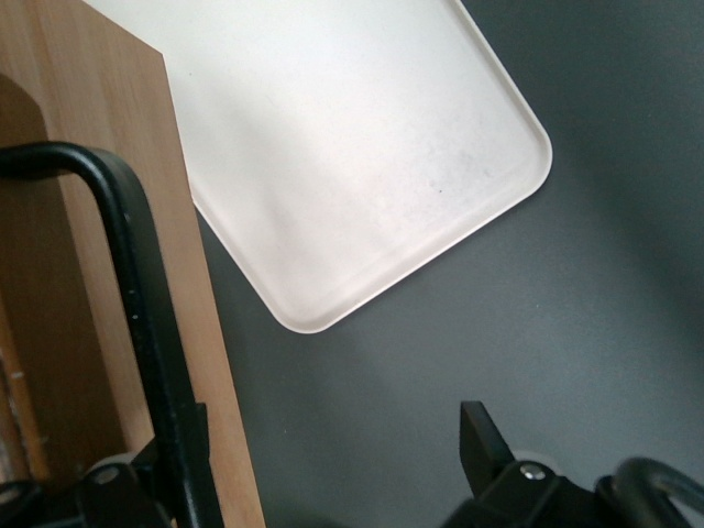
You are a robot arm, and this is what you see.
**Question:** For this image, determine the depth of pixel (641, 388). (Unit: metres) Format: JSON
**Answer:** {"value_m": 0.362}

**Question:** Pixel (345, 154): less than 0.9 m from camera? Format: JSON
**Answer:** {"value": true}

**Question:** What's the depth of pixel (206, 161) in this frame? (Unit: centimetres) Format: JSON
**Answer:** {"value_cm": 37.0}

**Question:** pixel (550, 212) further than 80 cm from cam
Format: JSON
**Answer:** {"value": false}

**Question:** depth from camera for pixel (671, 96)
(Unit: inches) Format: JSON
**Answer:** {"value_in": 12.8}

